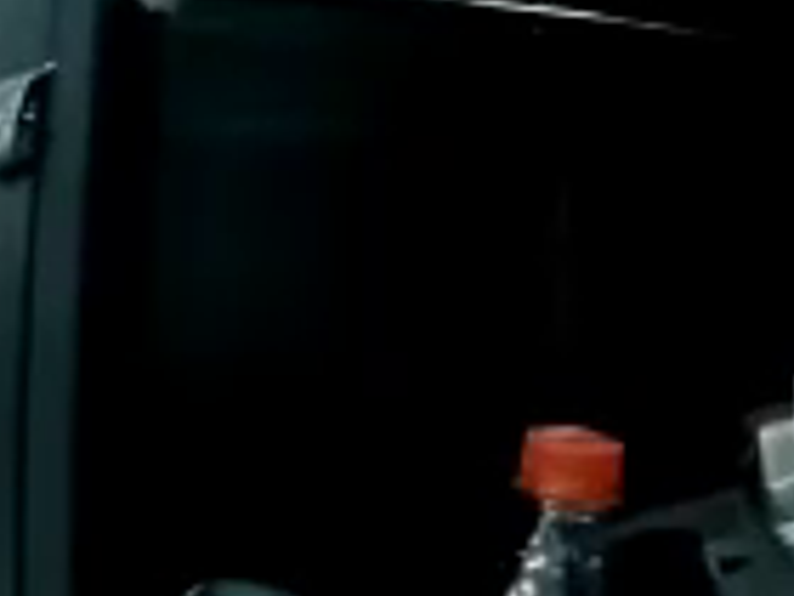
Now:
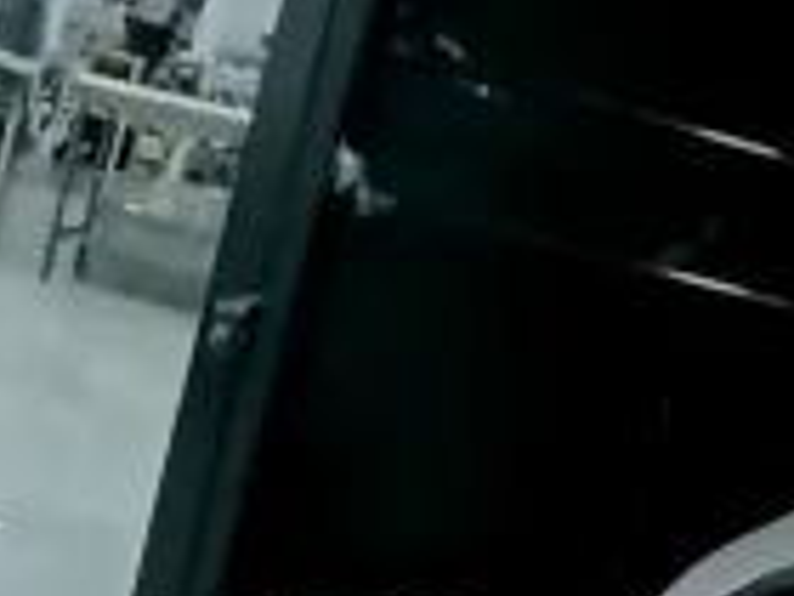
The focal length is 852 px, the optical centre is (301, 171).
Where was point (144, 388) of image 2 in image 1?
out of view
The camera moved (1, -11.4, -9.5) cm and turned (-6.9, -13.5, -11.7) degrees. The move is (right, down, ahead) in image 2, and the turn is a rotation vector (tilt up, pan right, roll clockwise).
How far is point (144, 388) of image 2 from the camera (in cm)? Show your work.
In image 1: out of view, so can't triangulate
Estimated depth ~ 218.1 cm
